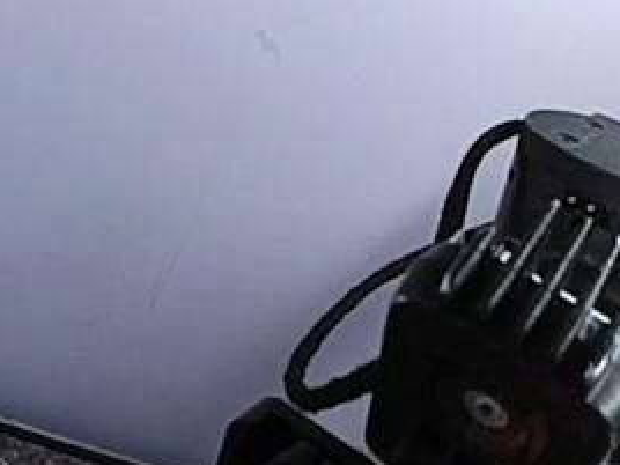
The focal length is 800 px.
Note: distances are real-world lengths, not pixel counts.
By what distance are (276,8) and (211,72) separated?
3.00 inches

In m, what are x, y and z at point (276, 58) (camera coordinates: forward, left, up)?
(0.640, 0.025, 0.141)

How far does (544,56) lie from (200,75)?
28.3cm

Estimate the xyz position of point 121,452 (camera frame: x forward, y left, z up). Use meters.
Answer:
(0.768, 0.189, -0.223)

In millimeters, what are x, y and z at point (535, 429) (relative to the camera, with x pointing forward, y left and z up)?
(99, -30, -25)

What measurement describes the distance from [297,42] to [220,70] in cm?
6.7

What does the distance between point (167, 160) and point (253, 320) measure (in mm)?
162

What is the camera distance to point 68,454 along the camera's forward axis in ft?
2.241

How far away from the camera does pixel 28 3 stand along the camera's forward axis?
634 millimetres

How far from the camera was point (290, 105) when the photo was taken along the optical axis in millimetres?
651

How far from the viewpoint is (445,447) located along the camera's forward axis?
116mm

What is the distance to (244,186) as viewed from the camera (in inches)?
26.58

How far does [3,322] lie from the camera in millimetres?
731

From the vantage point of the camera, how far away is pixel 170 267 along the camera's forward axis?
70.1 cm

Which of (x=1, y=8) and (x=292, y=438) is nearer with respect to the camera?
(x=292, y=438)

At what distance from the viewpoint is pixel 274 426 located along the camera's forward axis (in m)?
0.173

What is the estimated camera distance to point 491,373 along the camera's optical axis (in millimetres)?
98

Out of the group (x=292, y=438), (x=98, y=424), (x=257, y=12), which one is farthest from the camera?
(x=98, y=424)

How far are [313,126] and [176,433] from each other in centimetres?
33.1

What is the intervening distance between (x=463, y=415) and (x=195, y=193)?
1.924 ft

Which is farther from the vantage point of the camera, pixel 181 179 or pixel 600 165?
pixel 181 179

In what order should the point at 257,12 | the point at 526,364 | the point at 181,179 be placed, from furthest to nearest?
the point at 181,179 → the point at 257,12 → the point at 526,364

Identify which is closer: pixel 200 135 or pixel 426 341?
pixel 426 341
